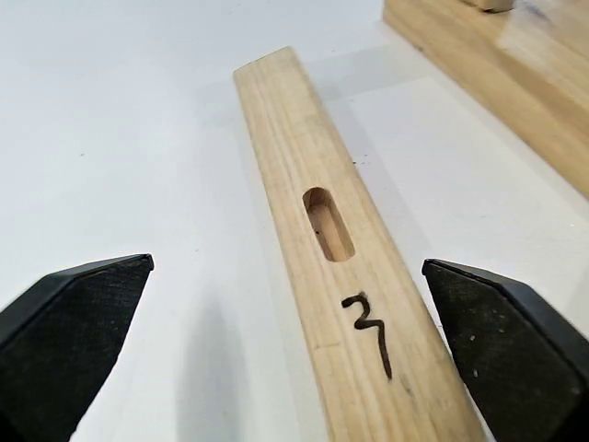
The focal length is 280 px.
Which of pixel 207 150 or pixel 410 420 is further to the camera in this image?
pixel 207 150

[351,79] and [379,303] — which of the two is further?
[351,79]

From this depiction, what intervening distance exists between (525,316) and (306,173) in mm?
83

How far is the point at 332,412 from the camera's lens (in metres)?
0.079

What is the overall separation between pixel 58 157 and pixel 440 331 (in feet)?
0.783

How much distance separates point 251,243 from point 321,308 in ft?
0.202

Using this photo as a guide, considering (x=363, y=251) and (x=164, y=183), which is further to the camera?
(x=164, y=183)

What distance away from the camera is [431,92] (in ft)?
0.582

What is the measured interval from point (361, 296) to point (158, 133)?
0.549ft

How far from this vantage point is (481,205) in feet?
0.450

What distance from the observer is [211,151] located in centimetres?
17.1

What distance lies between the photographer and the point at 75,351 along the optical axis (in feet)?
0.226

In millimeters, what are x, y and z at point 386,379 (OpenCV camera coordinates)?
(26, 39, 80)

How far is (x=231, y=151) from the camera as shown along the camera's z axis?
17.0cm

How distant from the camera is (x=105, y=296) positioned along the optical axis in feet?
0.249

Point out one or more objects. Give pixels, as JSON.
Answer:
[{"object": "loose leg", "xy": [317, 231]}]

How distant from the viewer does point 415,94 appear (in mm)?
178

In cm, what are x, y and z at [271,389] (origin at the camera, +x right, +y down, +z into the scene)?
(-0.9, 5.9, 11.1)
